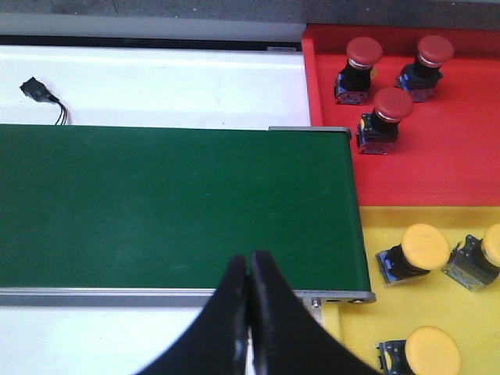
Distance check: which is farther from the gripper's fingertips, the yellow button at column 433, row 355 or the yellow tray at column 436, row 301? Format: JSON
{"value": "yellow tray"}

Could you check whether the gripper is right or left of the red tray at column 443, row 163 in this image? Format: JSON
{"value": "left"}

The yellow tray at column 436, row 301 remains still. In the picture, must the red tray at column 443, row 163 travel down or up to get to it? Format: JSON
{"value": "down"}

